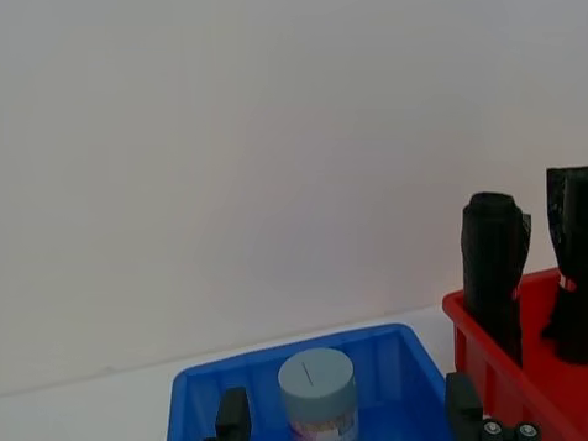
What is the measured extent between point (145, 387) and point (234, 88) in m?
0.283

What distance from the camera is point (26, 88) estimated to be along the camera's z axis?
1.273 feet

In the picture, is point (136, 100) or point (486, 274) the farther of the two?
point (136, 100)

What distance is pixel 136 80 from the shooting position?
1.306 feet

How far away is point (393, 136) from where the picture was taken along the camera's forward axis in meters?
0.445

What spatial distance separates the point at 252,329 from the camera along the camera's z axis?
0.490 meters

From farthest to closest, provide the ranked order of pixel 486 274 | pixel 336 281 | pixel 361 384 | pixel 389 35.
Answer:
1. pixel 336 281
2. pixel 389 35
3. pixel 361 384
4. pixel 486 274

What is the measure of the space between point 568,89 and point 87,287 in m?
0.488

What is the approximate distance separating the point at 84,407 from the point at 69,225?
0.162 metres

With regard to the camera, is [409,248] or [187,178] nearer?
[187,178]

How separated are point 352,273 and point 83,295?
9.94 inches

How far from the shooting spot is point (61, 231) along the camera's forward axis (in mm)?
428

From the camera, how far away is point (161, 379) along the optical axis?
0.463 m

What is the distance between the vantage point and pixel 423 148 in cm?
45.3

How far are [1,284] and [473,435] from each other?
42.1 cm

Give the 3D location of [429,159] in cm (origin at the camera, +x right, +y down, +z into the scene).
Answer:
(12.9, -5.8, 45.8)

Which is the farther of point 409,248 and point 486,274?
point 409,248

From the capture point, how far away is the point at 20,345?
0.456 meters

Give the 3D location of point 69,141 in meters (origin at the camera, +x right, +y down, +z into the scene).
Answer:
(-0.180, -0.063, 0.405)

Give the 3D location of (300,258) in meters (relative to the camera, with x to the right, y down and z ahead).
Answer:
(0.007, 0.037, 0.472)

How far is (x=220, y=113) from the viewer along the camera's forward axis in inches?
16.36

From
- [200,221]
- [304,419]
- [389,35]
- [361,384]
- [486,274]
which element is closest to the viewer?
[304,419]

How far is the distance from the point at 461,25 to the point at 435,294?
0.267 m
